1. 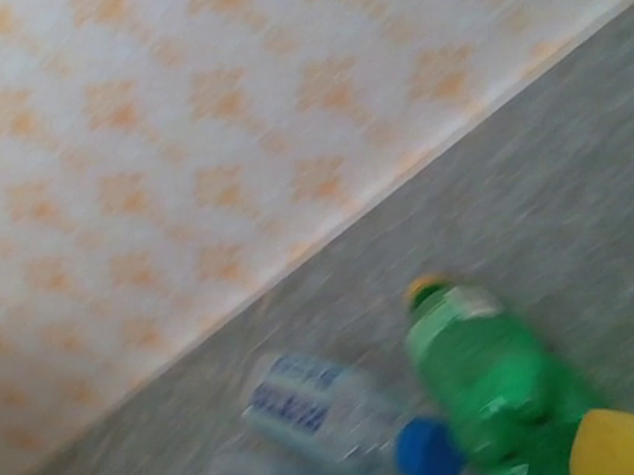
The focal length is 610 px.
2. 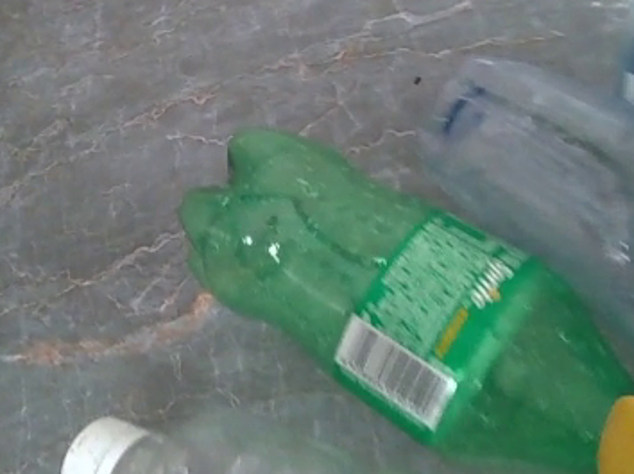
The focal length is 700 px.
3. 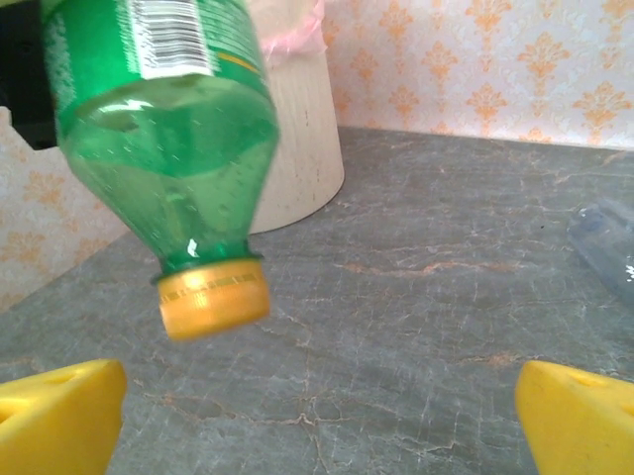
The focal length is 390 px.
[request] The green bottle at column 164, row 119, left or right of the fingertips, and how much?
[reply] Left: 4.0 centimeters
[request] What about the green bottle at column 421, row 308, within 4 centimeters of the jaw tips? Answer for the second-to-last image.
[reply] No
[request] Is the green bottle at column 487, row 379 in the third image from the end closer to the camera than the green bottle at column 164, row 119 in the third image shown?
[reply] No
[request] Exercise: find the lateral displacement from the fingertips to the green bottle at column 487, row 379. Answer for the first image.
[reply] Right: 9.4 centimeters
